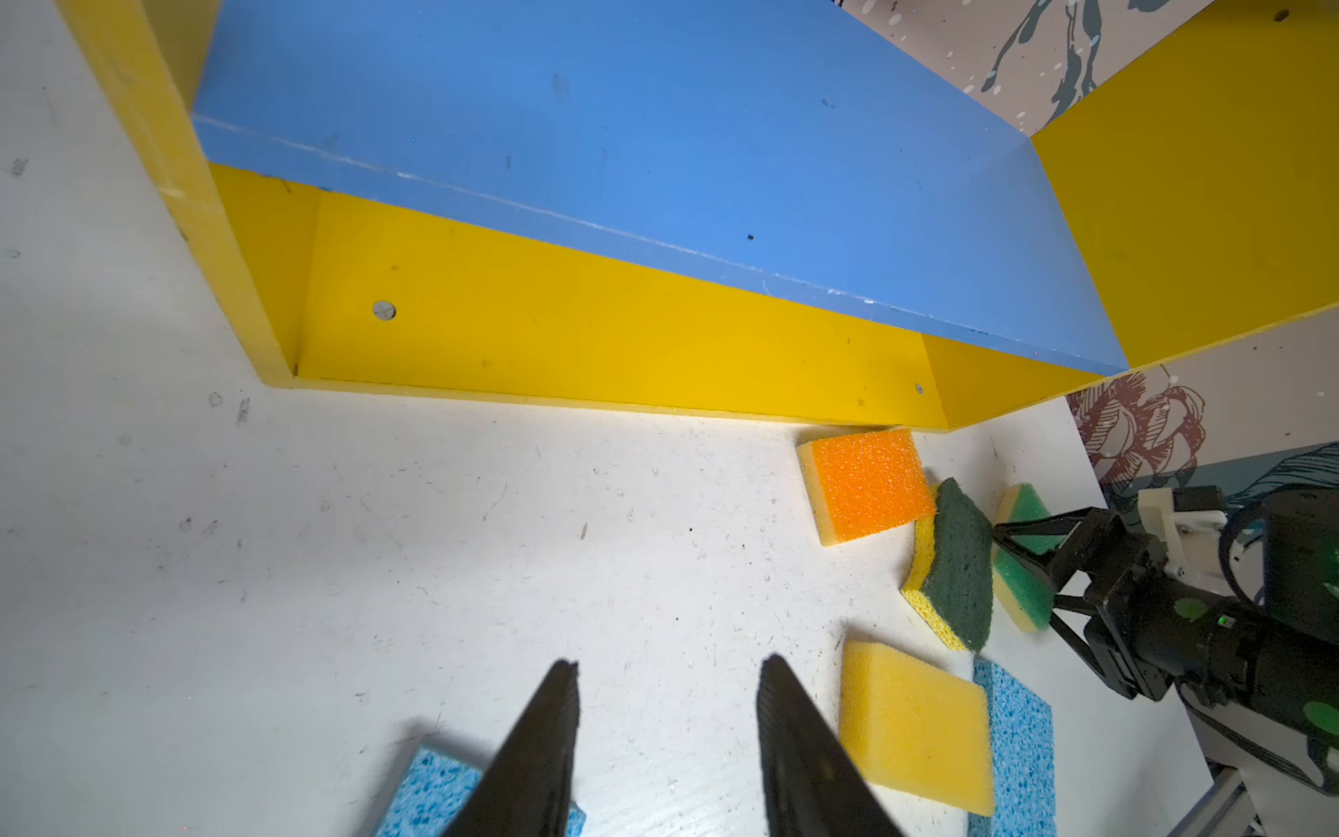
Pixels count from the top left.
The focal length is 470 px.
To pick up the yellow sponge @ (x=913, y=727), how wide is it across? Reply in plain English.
The yellow sponge @ (x=913, y=727): about 75 millimetres.
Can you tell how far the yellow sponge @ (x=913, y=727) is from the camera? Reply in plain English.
Close to 289 millimetres.
